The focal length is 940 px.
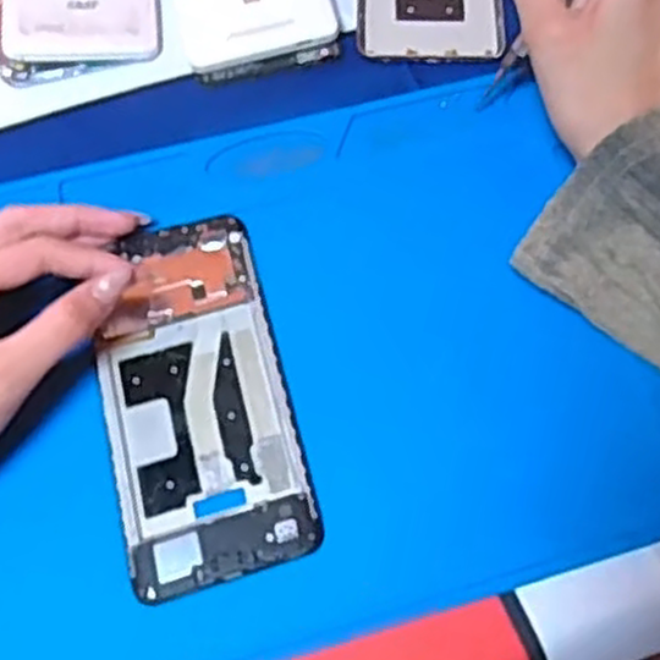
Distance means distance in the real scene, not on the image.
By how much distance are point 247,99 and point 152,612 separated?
23.3 centimetres

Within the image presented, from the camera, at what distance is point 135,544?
14.67 inches

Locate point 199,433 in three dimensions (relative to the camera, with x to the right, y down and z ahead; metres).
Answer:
(-0.051, 0.040, 0.389)

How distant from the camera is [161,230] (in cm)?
42.2

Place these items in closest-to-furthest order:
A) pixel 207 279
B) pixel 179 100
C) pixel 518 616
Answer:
pixel 518 616, pixel 207 279, pixel 179 100

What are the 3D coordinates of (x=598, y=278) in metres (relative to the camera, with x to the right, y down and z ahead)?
(0.112, -0.021, 0.382)

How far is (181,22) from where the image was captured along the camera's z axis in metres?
0.46

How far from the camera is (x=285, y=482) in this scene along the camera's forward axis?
37.8 centimetres

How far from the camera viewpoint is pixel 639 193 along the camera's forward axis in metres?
0.37

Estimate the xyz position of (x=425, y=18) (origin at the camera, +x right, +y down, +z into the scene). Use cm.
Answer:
(4.9, -16.0, 46.7)

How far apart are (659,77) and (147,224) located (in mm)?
230

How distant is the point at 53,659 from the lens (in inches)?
14.44

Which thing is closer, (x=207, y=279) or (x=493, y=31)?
(x=207, y=279)

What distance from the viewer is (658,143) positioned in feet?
1.21

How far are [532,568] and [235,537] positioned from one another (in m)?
0.11

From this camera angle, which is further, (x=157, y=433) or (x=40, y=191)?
(x=40, y=191)

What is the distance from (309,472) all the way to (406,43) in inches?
8.64

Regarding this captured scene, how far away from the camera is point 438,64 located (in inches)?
17.88

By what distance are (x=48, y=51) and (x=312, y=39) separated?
12.6 cm

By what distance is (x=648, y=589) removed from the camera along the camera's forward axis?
14.15 inches

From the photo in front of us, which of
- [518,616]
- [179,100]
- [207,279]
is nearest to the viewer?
[518,616]

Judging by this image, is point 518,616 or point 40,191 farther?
point 40,191

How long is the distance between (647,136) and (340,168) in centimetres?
14.1
